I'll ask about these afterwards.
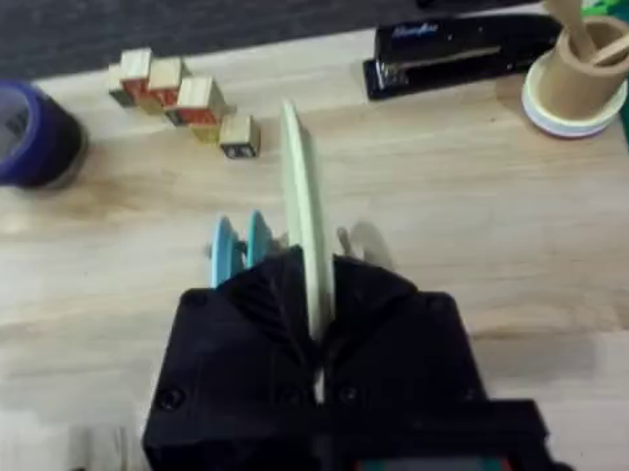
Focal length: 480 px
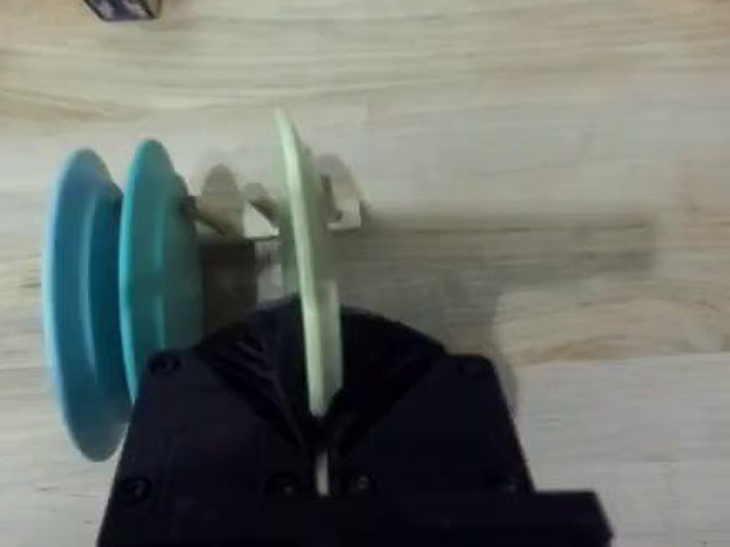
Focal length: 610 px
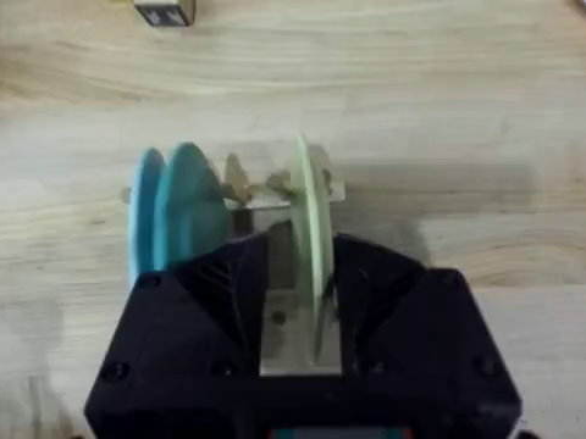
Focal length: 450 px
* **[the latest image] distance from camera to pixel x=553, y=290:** 11.0 inches
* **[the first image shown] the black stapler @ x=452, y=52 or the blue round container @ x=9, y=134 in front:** the black stapler
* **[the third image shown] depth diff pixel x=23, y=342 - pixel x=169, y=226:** 4.3 inches
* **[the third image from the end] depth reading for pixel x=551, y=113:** 16.0 inches
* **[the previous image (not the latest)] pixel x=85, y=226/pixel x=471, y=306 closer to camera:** pixel x=85, y=226
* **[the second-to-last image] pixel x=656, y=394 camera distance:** 11.2 inches
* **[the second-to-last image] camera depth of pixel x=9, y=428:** 11.2 inches
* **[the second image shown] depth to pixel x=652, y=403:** 11.2 inches
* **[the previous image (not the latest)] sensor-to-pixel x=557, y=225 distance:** 11.5 inches
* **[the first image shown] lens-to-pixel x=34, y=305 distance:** 17.6 inches
